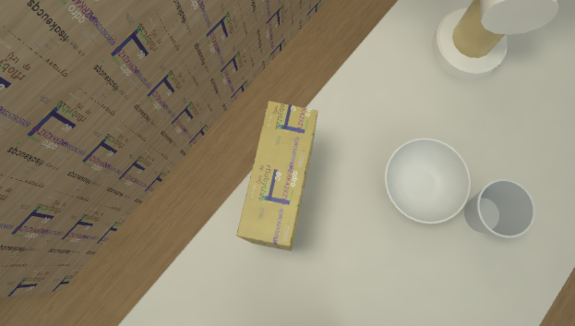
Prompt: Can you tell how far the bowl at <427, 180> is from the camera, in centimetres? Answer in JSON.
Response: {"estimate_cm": 70.2}

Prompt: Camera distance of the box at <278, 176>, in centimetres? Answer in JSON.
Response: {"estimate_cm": 51.7}

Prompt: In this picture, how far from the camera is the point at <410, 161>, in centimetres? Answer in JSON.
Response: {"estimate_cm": 70.3}

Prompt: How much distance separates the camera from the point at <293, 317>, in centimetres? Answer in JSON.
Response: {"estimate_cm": 66.3}

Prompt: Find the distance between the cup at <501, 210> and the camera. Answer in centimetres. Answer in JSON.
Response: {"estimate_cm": 68.0}

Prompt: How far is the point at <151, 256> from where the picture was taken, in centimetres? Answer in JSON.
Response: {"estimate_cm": 128.7}

